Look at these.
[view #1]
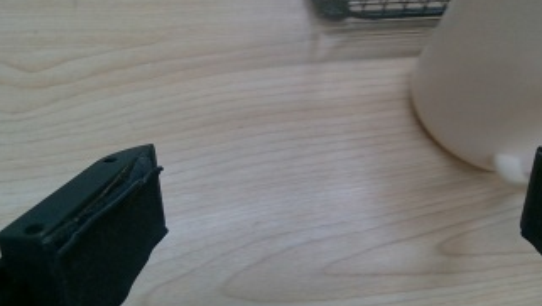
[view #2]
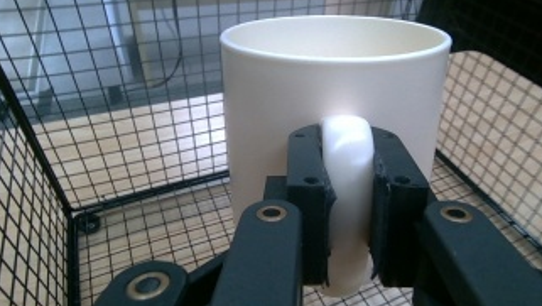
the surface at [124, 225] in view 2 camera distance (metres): 0.282
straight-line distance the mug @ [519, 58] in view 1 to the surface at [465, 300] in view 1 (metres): 0.093
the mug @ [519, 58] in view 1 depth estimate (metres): 0.117
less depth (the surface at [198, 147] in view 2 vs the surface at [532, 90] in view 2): surface at [198, 147] in view 2
